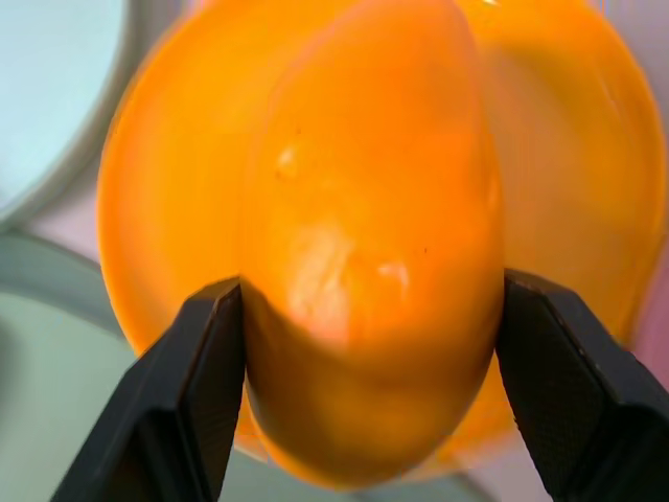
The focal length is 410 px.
<question>At what distance from the camera does the yellow mango at 370,241 appear in cm? Say it as you would aloud.</question>
<answer>seven centimetres</answer>
<question>At what distance from the camera does point 413,294 appear in cm? Say it as you would aloud.</question>
<answer>seven centimetres</answer>
<question>At what distance from the camera does point 213,356 appear in cm? Say it as you would aloud.</question>
<answer>seven centimetres</answer>
<question>At what distance from the camera does point 465,122 appear in cm? Say it as you would aloud.</question>
<answer>eight centimetres</answer>
